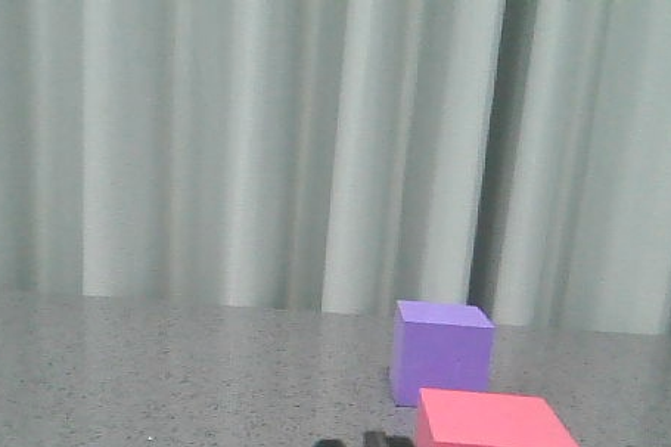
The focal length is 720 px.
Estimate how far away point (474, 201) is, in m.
0.70
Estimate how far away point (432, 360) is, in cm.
48.0
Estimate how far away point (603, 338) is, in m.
0.71
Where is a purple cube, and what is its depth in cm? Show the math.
Location: (441, 350)
Edge pixels: (392, 351), (490, 359)
Size in the image = √((490 - 392)² + (359 - 351)²) = 98 px
Real size ≈ 6.6 cm
Depth = focal length · real size / size in the image = 720 · 6.6 / 98 = 48.5 cm
